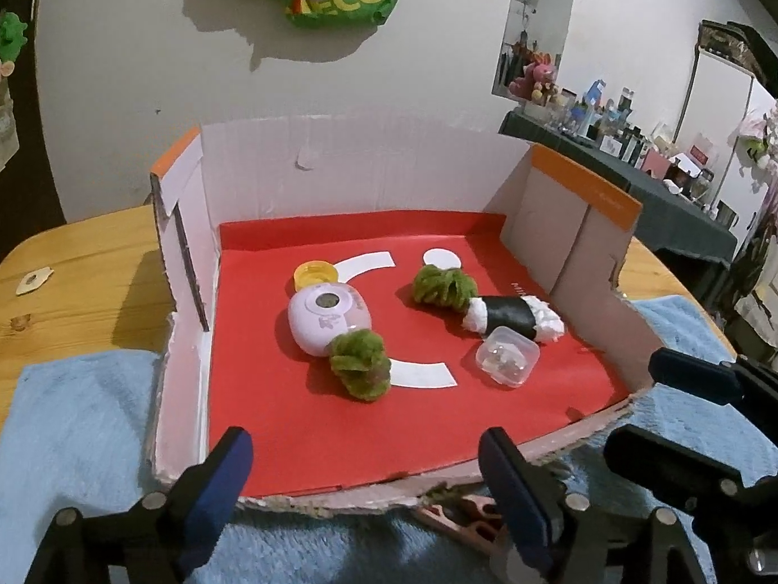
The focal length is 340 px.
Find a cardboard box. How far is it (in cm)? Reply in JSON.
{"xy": [568, 227], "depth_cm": 23.4}
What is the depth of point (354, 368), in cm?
16.3
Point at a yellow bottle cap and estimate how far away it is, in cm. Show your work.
Position in the image: (312, 273)
Edges: (293, 278), (336, 268)
Apparent size = sqrt((336 - 293)^2 + (278 - 268)^2) = 44 px
True size: about 3.0 cm
Depth = focal length * true size / apparent size = 340 * 3.0 / 44 = 23.2 cm
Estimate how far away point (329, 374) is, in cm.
18.9
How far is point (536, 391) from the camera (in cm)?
18.9
